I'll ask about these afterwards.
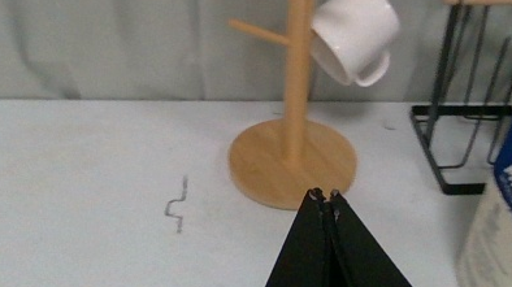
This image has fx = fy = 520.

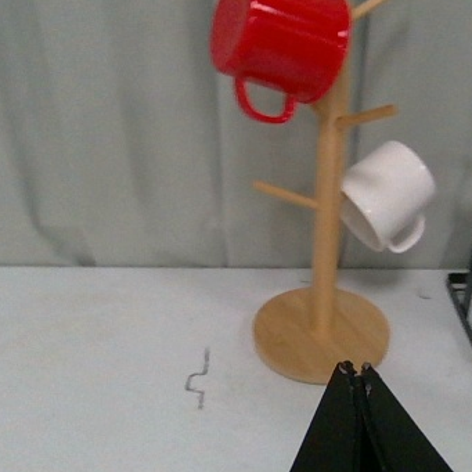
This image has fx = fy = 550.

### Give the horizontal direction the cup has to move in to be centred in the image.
left

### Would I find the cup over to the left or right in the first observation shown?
right

